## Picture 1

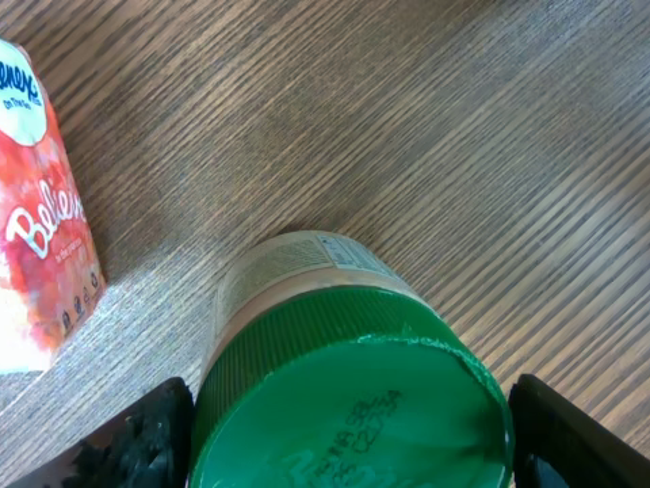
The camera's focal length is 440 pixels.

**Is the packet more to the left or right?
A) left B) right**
A)

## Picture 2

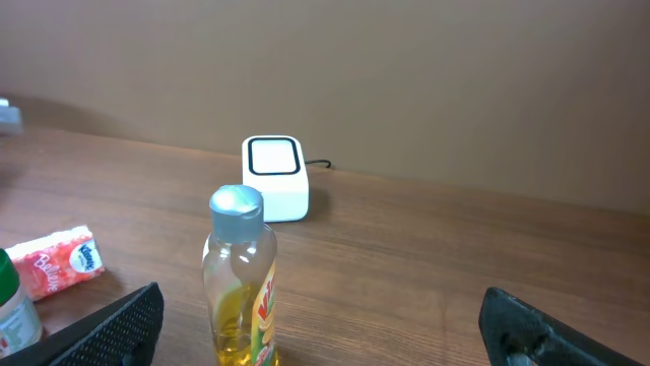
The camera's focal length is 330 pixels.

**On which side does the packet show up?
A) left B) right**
A)

